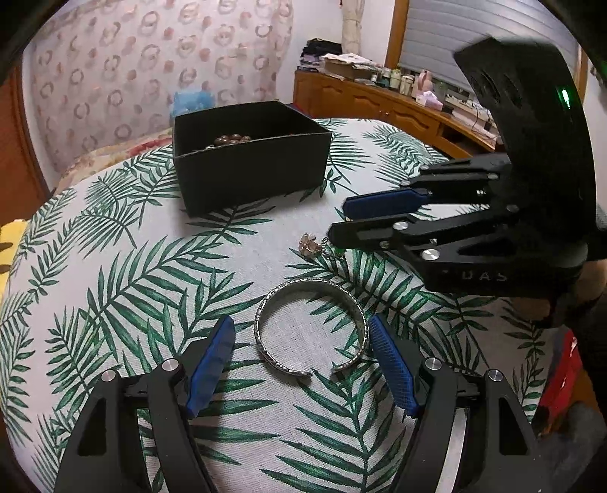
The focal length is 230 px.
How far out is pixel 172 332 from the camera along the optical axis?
0.376 ft

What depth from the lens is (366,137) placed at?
33.0cm

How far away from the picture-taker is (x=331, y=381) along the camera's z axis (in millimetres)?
109

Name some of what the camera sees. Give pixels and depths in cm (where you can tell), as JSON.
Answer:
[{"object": "worktop", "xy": [114, 265], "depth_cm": 13.6}, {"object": "box", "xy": [250, 166], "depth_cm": 16.4}, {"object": "bangle", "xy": [311, 334]}]

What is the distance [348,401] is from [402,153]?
0.338 meters

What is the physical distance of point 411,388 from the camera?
0.211 feet

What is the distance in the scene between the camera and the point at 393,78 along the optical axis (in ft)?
4.203

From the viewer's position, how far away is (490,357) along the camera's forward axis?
11.8 centimetres

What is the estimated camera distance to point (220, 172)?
0.509 ft

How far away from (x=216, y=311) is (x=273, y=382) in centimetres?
5.3

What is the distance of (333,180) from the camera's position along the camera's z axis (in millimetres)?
228

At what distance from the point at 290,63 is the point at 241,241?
7.669 feet

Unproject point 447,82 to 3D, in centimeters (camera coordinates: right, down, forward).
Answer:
(103.3, -125.6, 106.7)

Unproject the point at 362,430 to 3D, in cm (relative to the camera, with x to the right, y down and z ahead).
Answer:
(3.0, 8.7, 9.2)

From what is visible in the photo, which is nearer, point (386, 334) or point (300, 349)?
point (386, 334)

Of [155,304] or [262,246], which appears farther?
[262,246]

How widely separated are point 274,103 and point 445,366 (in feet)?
0.970
